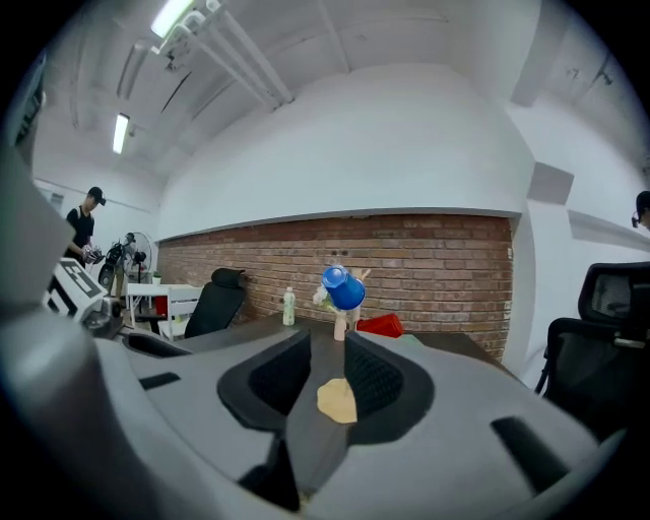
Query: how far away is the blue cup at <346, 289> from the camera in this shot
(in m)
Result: 0.263
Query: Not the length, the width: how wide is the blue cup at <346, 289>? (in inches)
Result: 2.1
